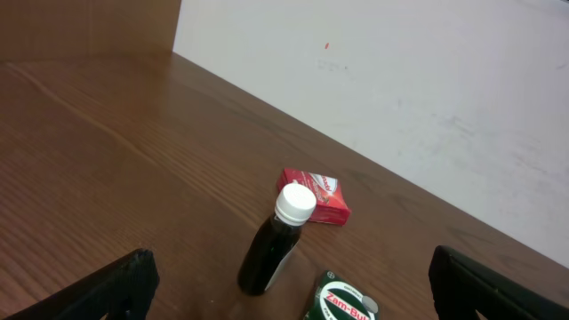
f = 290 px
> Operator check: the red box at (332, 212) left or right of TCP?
Right.
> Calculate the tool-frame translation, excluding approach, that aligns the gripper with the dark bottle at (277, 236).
0.6 centimetres to the left and 8.2 centimetres down.
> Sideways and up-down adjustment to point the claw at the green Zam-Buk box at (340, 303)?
5.0 centimetres to the right and 16.1 centimetres down.
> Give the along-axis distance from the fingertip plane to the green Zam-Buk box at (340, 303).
About 10.8 centimetres.
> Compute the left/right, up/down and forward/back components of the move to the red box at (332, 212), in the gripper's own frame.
6.0 centimetres to the right, 15.3 centimetres down and 23.8 centimetres forward.
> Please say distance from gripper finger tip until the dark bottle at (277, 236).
About 13.6 centimetres.
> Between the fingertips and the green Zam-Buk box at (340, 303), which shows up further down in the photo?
The green Zam-Buk box at (340, 303).
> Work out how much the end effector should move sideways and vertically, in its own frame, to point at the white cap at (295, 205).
0.7 centimetres to the right and 5.3 centimetres down.
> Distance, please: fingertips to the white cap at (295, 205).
About 12.2 centimetres.
